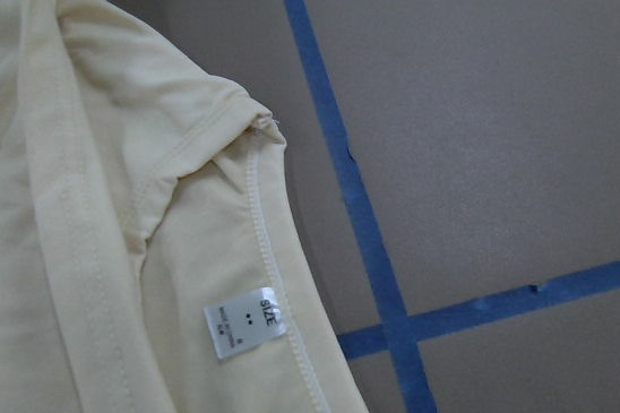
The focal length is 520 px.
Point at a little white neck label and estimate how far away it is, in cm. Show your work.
Location: (244, 321)
Edge pixels: (211, 334), (280, 310)
Span in the image = √((280 - 211)² + (334 - 310)²) = 73 px
True span ≈ 2.6 cm
Depth = focal length × true span / span in the image = 520 × 2.6 / 73 = 18.5 cm
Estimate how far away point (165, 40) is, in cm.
24.7
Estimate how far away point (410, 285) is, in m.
0.193
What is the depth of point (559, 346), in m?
0.179
